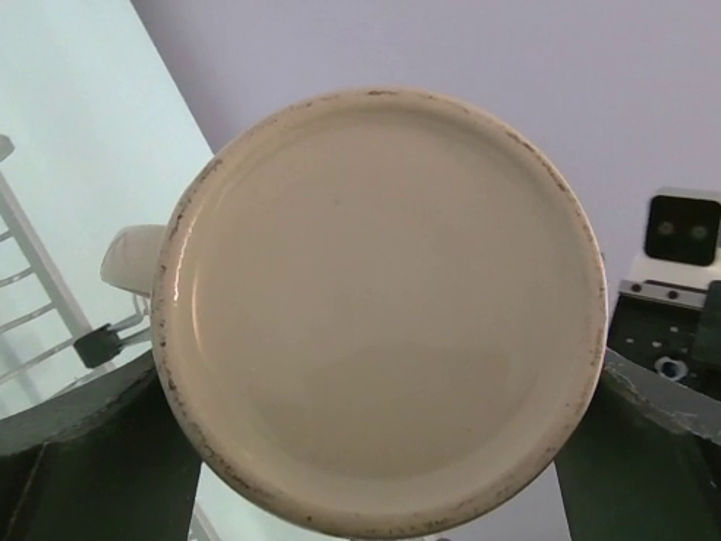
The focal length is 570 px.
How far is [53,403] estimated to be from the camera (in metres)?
0.093

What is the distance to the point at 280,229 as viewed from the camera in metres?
0.099

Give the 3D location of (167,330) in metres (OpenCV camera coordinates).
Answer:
(-0.031, 0.010, 0.095)

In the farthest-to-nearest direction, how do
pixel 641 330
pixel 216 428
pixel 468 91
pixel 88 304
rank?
pixel 468 91 > pixel 88 304 > pixel 641 330 > pixel 216 428

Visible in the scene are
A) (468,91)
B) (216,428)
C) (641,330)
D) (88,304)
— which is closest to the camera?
(216,428)

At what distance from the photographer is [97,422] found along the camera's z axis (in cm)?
8.5

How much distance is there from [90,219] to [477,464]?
1.511ft

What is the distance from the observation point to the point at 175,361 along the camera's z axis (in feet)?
0.310

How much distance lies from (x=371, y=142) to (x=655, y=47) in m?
0.694

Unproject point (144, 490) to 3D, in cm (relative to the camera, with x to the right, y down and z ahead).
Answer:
(-3.7, 3.8, 10.1)

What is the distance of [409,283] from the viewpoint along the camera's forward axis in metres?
0.099

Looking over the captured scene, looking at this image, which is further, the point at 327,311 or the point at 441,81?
the point at 441,81

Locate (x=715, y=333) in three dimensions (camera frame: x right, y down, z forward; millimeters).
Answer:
(187, 33, 291)

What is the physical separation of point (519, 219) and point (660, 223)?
0.281 meters

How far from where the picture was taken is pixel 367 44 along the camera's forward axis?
0.715 meters

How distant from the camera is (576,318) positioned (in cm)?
9.6

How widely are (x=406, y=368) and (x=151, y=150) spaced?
57.7cm

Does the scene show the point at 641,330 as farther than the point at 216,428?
Yes

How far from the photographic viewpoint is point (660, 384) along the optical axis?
9.6cm

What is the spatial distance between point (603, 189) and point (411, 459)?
0.690m

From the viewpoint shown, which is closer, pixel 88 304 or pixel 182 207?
pixel 182 207

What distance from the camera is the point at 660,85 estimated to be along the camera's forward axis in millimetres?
661

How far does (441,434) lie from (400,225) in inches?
1.44
